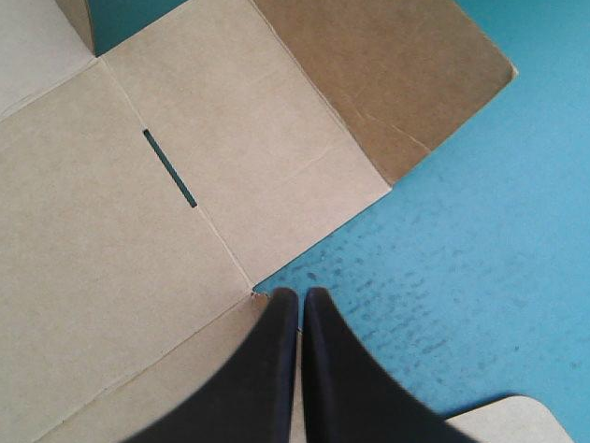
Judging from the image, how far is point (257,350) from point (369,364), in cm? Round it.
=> 2 cm.
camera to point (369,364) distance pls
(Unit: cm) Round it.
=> 9 cm.
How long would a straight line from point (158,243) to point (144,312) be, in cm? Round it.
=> 4 cm.
